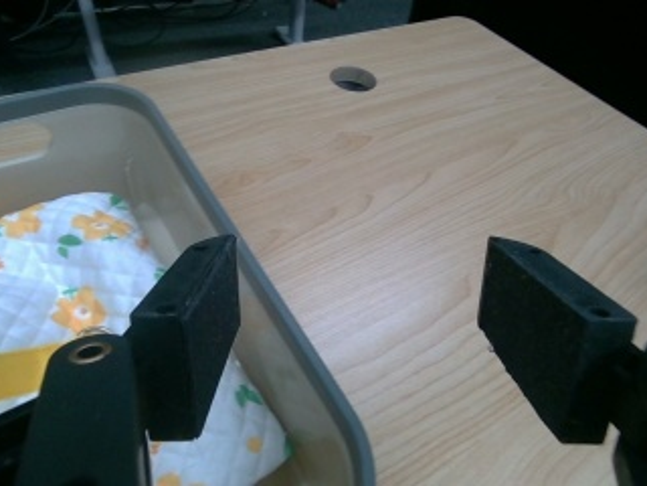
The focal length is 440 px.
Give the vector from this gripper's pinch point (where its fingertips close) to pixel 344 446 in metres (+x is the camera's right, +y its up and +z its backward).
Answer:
(-0.001, -0.064, -0.040)

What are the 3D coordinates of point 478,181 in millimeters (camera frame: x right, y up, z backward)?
(132, 53, -375)

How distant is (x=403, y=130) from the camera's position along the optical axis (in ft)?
1.343

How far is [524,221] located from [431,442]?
7.85 inches

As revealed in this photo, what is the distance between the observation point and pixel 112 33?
1.728 meters

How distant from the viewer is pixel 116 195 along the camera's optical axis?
28.6 cm

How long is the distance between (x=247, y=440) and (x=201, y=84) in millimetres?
337

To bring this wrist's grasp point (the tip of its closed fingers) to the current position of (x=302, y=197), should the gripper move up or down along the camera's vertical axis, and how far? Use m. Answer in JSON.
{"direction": "up", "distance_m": 0.042}

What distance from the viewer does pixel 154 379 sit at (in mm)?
70

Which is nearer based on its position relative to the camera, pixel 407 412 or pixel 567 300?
pixel 567 300

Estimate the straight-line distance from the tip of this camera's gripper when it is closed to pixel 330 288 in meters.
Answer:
0.173

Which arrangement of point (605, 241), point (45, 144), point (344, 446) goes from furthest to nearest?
point (605, 241)
point (45, 144)
point (344, 446)

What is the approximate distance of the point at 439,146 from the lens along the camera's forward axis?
399 mm

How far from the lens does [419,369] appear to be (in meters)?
0.258

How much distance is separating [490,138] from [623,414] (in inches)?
15.39

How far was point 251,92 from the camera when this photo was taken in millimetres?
418

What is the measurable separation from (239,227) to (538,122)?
0.331 metres

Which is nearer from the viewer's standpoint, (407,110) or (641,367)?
(641,367)

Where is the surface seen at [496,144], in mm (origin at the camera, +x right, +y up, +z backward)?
(163, 92, -414)

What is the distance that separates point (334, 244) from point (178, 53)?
167.4 centimetres

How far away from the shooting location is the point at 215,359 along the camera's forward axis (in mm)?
81

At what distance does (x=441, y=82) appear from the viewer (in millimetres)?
477

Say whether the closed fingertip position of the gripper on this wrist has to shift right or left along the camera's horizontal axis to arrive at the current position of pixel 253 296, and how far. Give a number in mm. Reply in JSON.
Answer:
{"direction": "left", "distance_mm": 38}

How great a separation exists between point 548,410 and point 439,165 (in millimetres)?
327

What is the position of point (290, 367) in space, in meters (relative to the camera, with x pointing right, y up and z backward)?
(-0.014, -0.050, -0.177)

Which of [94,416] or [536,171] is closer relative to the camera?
[94,416]

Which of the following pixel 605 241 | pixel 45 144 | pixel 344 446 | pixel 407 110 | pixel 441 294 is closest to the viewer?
pixel 344 446
